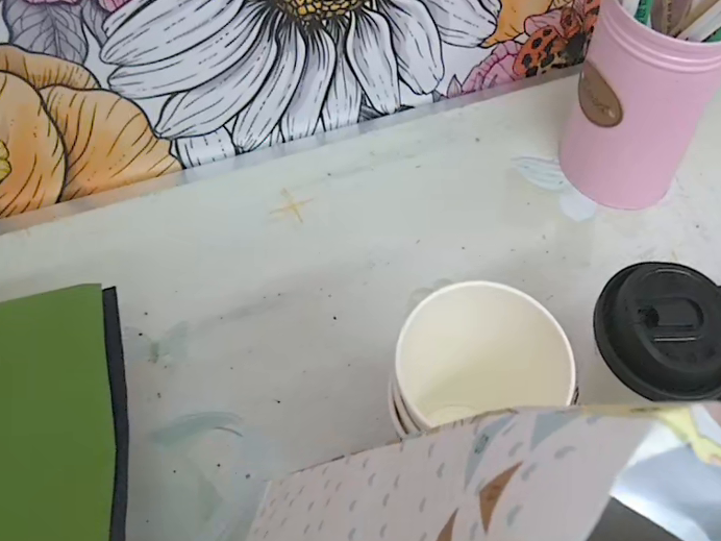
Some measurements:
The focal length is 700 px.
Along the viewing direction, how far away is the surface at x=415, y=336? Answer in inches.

13.5 in

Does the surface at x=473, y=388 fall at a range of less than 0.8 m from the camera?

Yes

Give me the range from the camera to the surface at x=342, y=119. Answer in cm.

65.6 cm

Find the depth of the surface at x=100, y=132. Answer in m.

0.577 m

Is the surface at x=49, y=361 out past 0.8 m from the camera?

No

